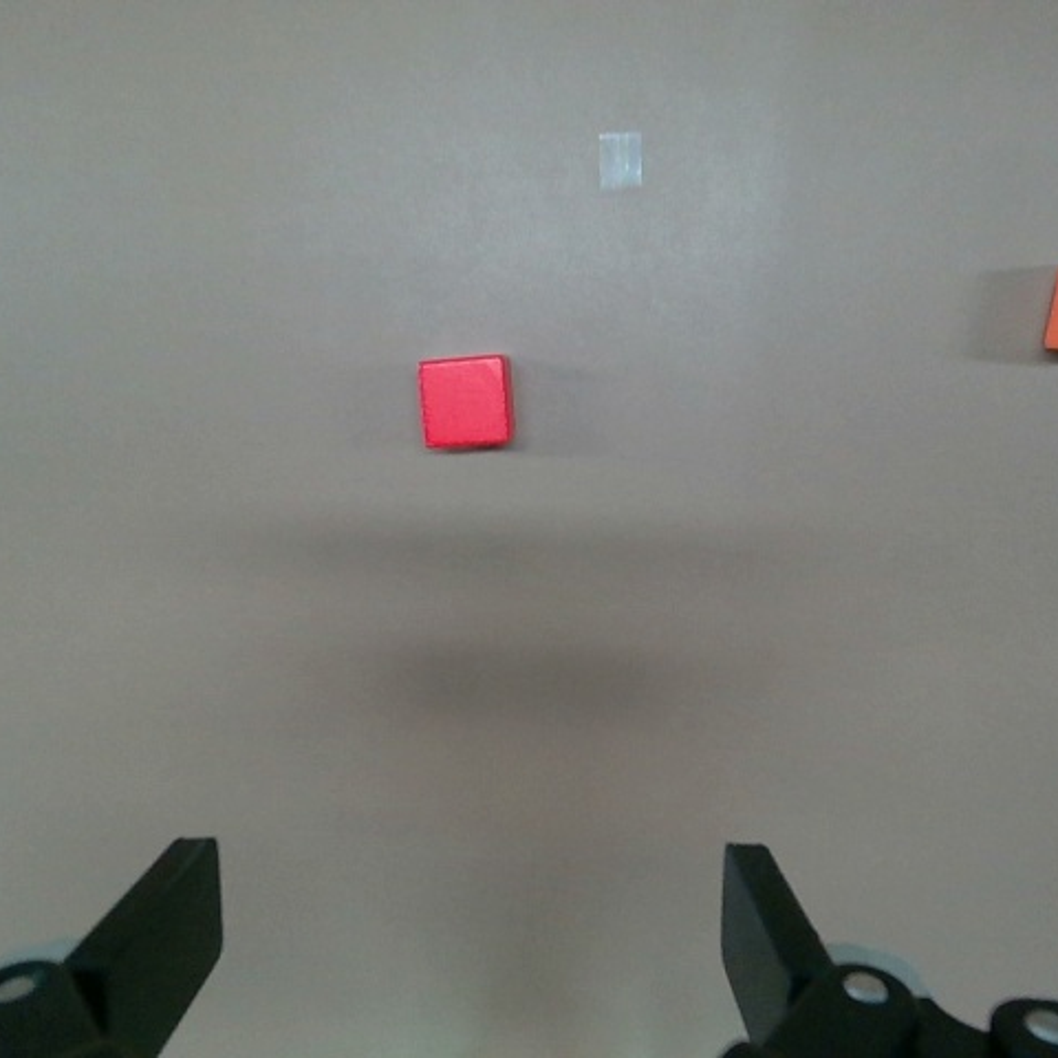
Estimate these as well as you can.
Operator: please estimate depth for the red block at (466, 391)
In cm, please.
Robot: 47.8 cm
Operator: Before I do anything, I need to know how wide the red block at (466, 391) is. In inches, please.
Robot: 2.0 in
